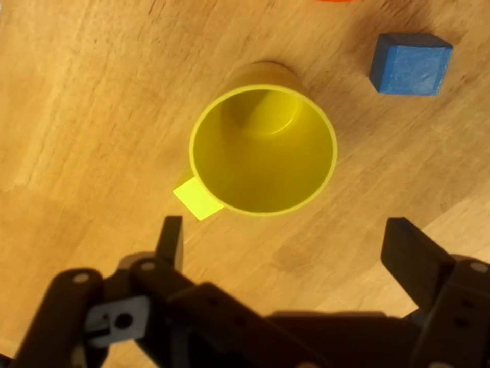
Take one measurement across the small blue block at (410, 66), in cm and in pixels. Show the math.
Real size ≈ 3.6 cm
Opposite edges: (409, 94), (412, 33)
Apparent size = √((412 − 409)² + (94 − 33)²) = 61 px
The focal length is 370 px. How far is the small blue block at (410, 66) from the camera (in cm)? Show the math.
Distance from the camera = focal length × real size ÷ apparent size = 370 × 3.6 ÷ 61 = 21.8 cm
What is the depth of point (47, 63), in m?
0.27
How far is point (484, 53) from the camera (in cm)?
23.2
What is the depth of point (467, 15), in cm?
22.3
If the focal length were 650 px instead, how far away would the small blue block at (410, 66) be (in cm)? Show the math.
Distance from the camera = focal length × real size ÷ apparent size = 650 × 3.6 ÷ 61 = 38.4 cm
